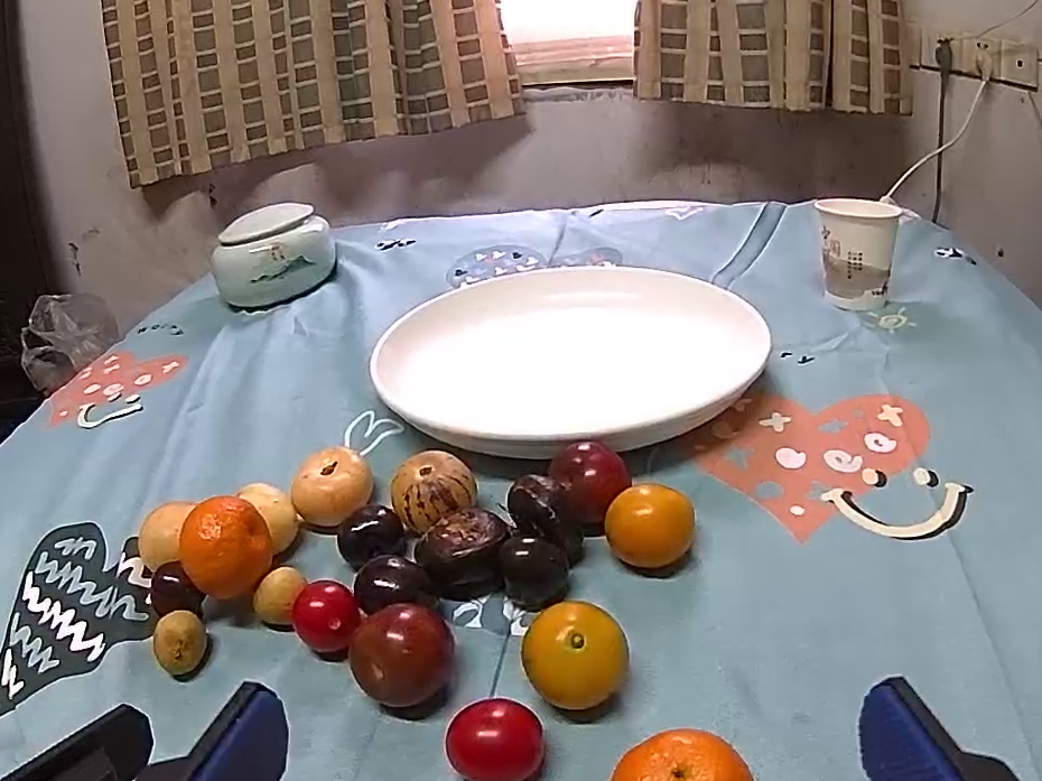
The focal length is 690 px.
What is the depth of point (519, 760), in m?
0.213
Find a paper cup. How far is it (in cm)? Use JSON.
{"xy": [856, 253], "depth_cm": 49.0}
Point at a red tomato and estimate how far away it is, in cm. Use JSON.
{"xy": [494, 743], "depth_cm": 21.3}
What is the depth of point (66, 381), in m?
1.103
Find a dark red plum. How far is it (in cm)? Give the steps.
Pixel: (399, 653)
Edge pixels: (395, 604), (407, 710)
Span in the image = √((407 - 395)² + (710 - 604)²) = 107 px
Real span ≈ 4.0 cm
Depth = focal length × real span / span in the image = 690 × 4.0 / 107 = 25.8 cm
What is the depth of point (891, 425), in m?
0.379
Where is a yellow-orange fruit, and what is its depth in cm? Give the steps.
Pixel: (573, 653)
Edge pixels: (542, 610), (608, 698)
Span in the image = √((608 - 542)² + (698 - 610)²) = 110 px
Real span ≈ 3.9 cm
Depth = focal length × real span / span in the image = 690 × 3.9 / 110 = 24.5 cm
